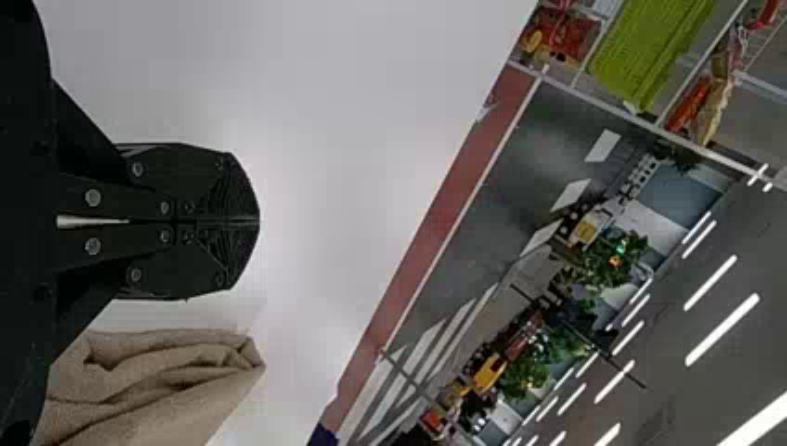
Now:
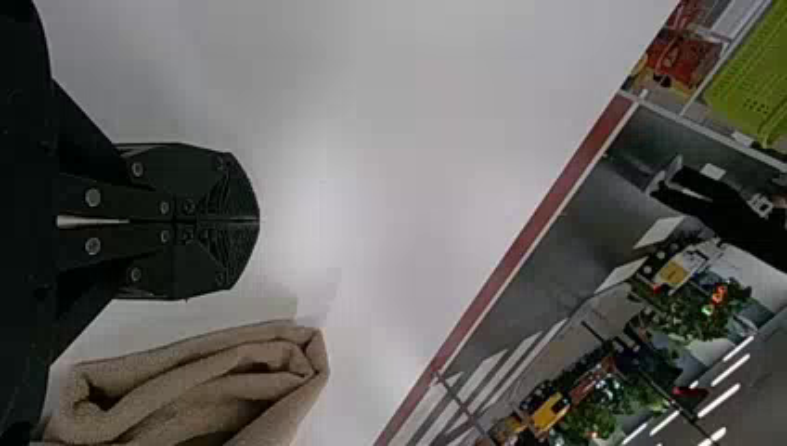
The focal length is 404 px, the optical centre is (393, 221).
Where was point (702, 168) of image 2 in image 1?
[601, 134]
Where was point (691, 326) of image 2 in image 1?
[602, 276]
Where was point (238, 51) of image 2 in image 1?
[144, 45]
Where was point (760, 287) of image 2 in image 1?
[655, 234]
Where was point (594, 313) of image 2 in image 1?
[521, 275]
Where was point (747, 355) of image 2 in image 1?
[647, 296]
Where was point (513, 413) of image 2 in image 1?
[457, 378]
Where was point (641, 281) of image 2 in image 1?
[559, 241]
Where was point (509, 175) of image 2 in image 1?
[415, 148]
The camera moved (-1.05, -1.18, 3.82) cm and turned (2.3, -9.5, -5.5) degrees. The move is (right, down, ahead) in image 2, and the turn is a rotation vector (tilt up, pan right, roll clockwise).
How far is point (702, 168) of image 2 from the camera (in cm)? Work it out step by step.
In image 1: (601, 134)
Lens distortion: small
Corrected for the turn = (601, 134) rotated by (-2.3, 9.5, 5.5) degrees = (700, 168)
Shift in x = 700 − 702 = -2 px, too small to triangulate
Depth by eye ≈ 531.7 cm
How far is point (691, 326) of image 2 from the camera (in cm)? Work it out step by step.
In image 1: (602, 276)
Lens distortion: small
Corrected for the turn = (602, 276) rotated by (-2.3, 9.5, 5.5) degrees = (690, 325)
Shift in x = 690 − 691 = -1 px, too small to triangulate
Depth by eye ≈ 775.8 cm
